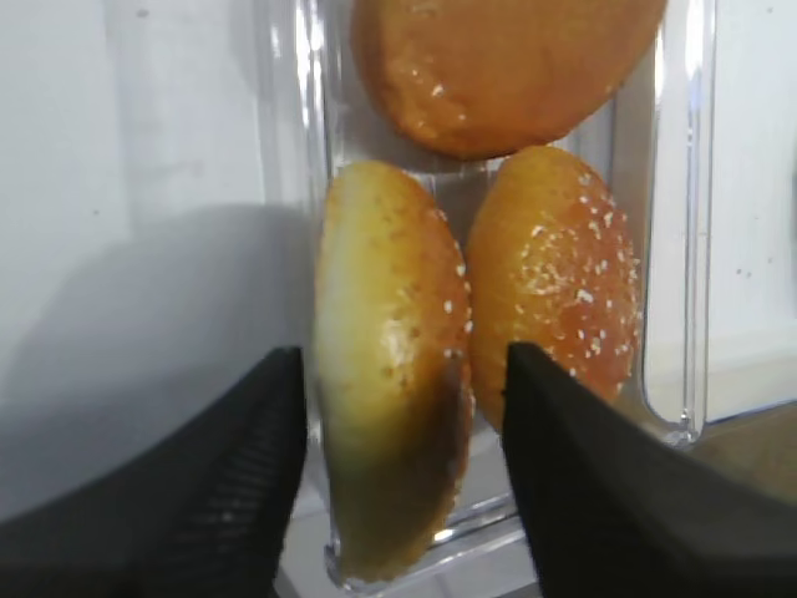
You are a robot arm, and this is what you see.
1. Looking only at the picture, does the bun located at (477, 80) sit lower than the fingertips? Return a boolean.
false
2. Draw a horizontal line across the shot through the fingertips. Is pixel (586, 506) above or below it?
below
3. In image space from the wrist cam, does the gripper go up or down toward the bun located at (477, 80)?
up
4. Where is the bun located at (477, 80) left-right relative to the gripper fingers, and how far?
2.1 centimetres right
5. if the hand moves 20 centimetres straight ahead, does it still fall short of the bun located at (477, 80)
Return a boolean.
false
